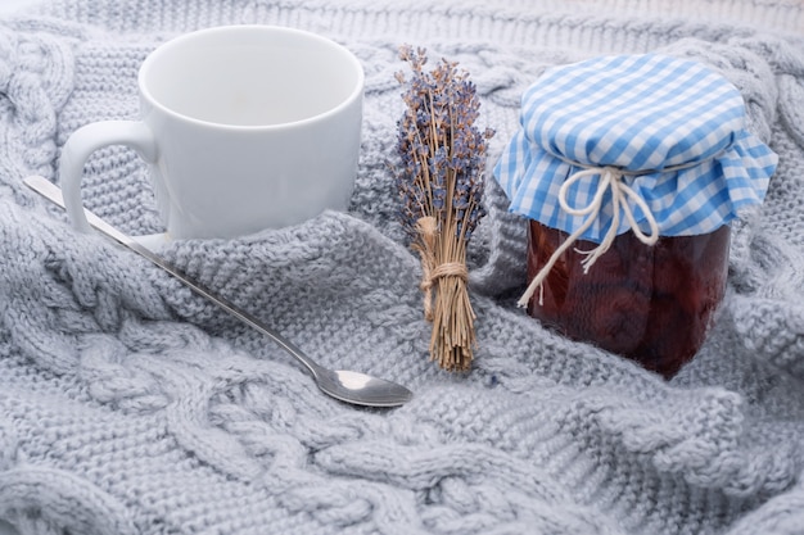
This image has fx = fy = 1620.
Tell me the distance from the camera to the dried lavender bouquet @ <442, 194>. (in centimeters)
63.6
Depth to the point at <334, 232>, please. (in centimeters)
62.8
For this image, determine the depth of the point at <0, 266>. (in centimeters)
61.6
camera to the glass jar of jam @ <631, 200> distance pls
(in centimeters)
56.5
